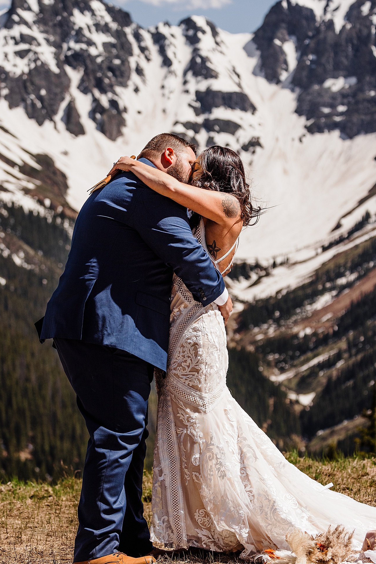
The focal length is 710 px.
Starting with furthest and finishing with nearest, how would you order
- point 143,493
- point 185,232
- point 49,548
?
1. point 143,493
2. point 49,548
3. point 185,232

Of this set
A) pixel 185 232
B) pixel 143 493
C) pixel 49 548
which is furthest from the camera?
pixel 143 493

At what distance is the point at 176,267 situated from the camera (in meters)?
5.82

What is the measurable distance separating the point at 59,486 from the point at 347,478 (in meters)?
4.21

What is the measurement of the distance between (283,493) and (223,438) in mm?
741

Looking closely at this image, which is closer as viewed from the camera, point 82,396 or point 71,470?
point 82,396

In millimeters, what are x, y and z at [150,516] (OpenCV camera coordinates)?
(-478, 2937, 8954)

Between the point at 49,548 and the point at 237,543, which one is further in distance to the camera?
the point at 49,548

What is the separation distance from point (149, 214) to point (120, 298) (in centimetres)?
74

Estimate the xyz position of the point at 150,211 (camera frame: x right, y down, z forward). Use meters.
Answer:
(-0.31, -0.58, 5.79)

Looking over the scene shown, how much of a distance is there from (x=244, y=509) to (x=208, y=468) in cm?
48

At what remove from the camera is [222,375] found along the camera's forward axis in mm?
6502

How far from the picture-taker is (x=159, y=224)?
226 inches

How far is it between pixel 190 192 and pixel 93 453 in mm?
2295

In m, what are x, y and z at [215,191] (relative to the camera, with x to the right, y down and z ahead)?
(0.24, -0.80, 6.23)

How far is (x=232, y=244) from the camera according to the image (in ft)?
21.4

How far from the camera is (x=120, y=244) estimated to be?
5891 mm

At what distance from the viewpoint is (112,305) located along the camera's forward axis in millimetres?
5824

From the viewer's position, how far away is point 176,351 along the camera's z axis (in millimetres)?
6266

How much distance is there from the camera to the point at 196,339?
6234mm

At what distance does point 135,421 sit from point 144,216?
5.67 feet

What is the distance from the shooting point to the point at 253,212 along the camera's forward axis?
6437 millimetres

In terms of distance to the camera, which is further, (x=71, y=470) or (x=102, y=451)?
(x=71, y=470)
